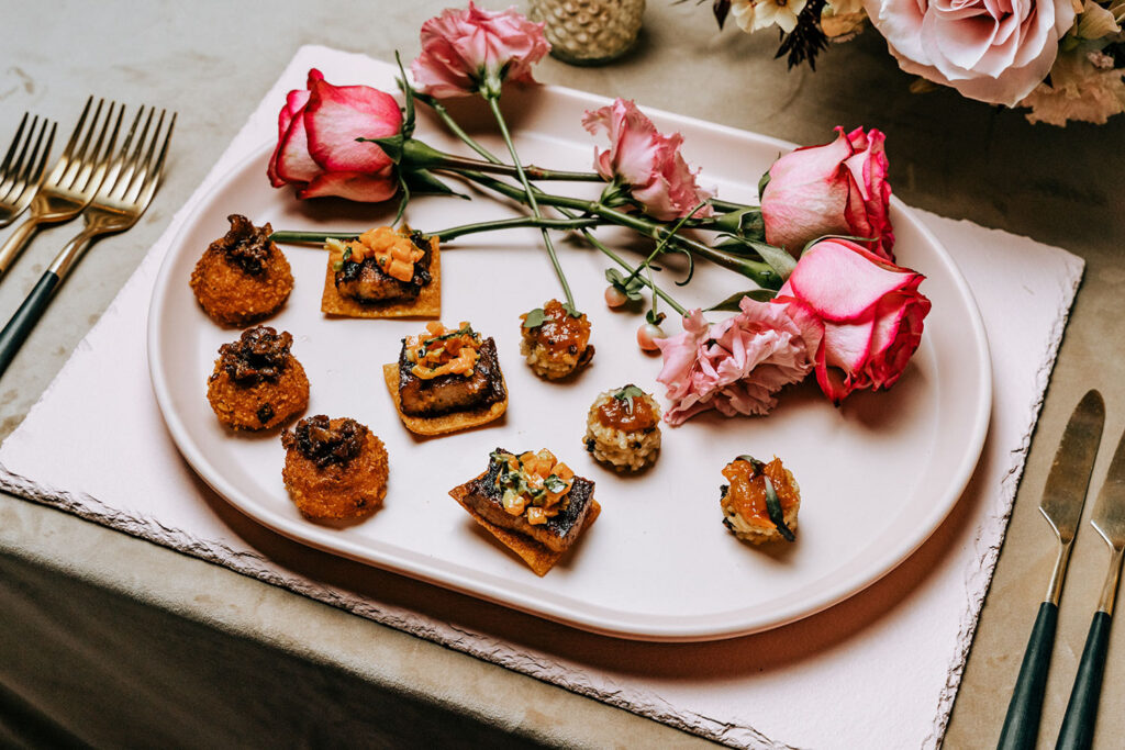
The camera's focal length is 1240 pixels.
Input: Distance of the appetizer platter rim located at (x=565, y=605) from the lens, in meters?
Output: 0.452
